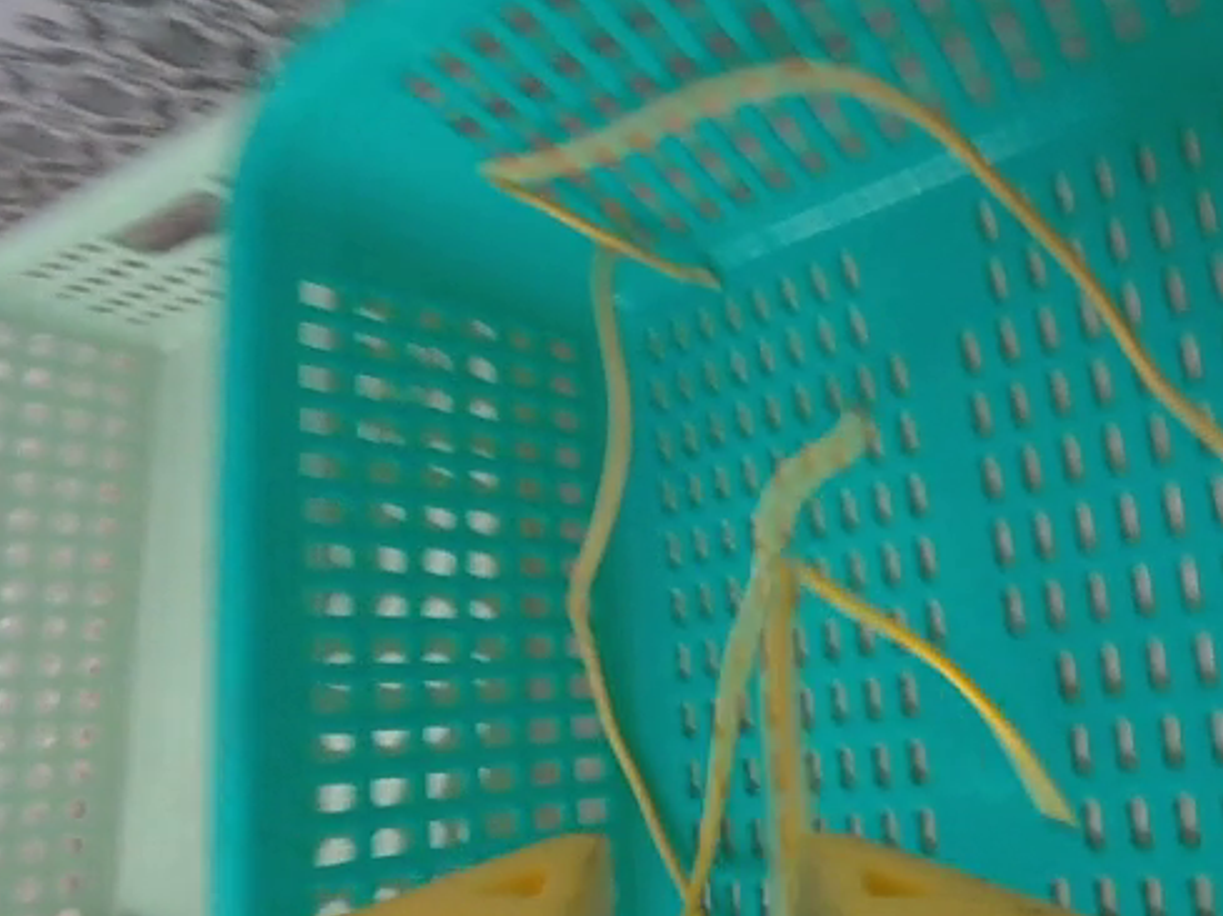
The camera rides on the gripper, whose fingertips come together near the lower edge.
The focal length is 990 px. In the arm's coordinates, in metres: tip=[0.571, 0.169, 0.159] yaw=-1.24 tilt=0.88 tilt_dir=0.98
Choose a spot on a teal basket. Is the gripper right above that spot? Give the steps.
Teal basket: pixel (326, 198)
Where the gripper would land: (1086, 792)
Error right in the image ≈ -0.137 m
Error up in the image ≈ 0.136 m
Image right, in the arm's axes = (cos(yaw), sin(yaw)) = (cos(-1.24), sin(-1.24)) = (0.325, -0.946)
Image up, in the arm's axes = (-sin(yaw), cos(yaw)) = (0.946, 0.325)
Move = error right · image right + error up · image up = -0.137 · (0.325, -0.946) + 0.136 · (0.946, 0.325) = (0.084, 0.174) m
New position = tip + move = (0.571, 0.169) + (0.084, 0.174) = (0.655, 0.343) m
Distance to move = √(0.084² + 0.174²) = 0.193 m
Lined up (within 0.02 m)? 0.193 ≥ 0.02, so no
